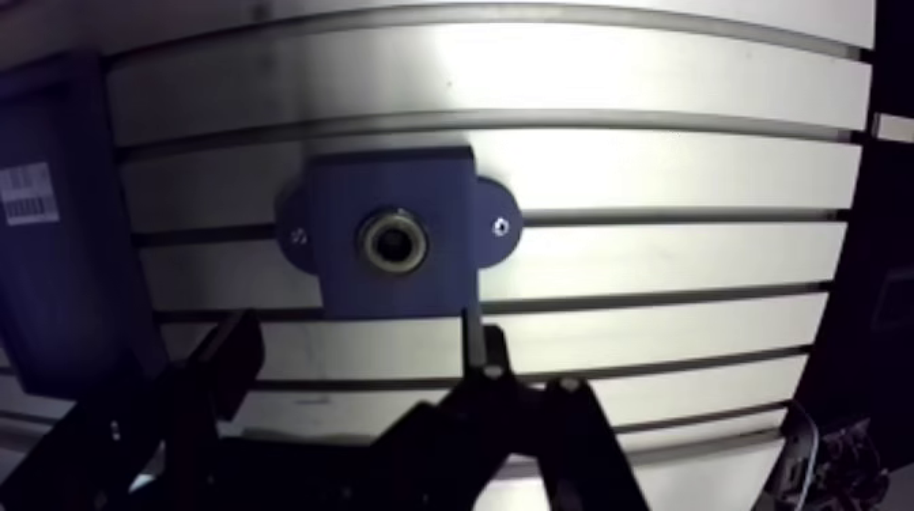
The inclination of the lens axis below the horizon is 65 degrees.
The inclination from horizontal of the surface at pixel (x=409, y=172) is 4 degrees.
